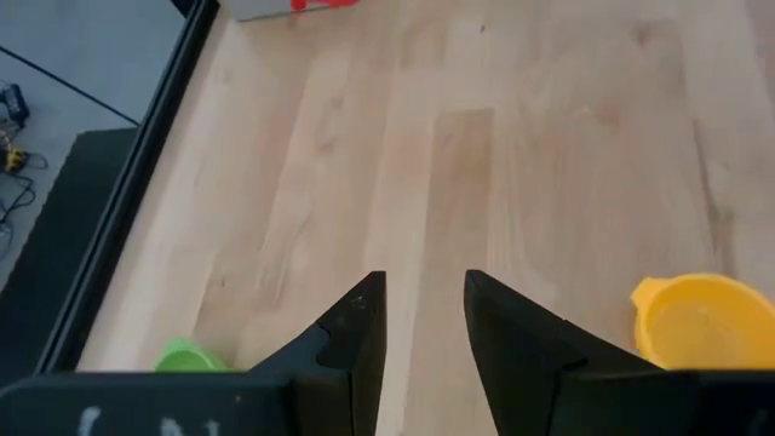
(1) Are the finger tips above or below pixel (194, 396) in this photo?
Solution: Above.
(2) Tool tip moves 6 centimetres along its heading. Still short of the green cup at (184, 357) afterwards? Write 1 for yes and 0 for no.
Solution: 1
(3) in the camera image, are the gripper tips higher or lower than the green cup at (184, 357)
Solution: Higher.
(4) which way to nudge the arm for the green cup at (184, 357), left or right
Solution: Left.
